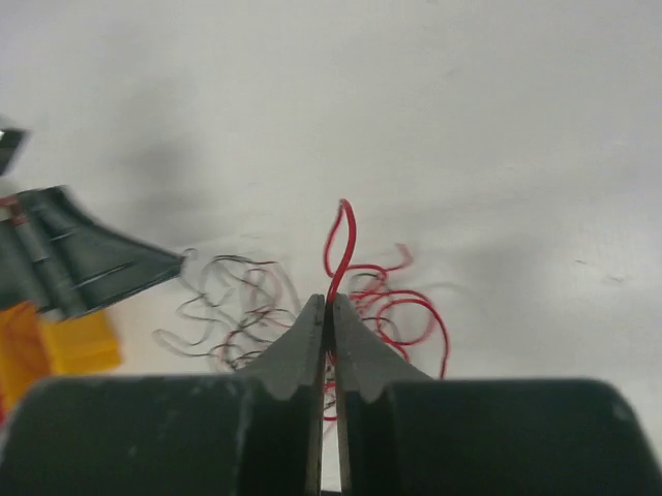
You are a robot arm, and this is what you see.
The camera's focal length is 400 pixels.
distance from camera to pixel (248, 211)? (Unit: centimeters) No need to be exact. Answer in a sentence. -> From where the picture was taken, pixel (248, 211) is about 42 cm away.
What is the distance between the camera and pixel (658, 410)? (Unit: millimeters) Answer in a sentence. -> The camera is separated from pixel (658, 410) by 283 mm.
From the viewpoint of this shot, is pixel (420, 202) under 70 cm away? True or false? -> true
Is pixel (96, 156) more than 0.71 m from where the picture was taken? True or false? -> false
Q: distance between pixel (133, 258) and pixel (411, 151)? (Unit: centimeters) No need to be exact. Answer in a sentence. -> A straight line from pixel (133, 258) to pixel (411, 151) would be 25 cm long.
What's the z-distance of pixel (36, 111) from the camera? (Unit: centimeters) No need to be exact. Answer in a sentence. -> Pixel (36, 111) sits 55 cm from the camera.
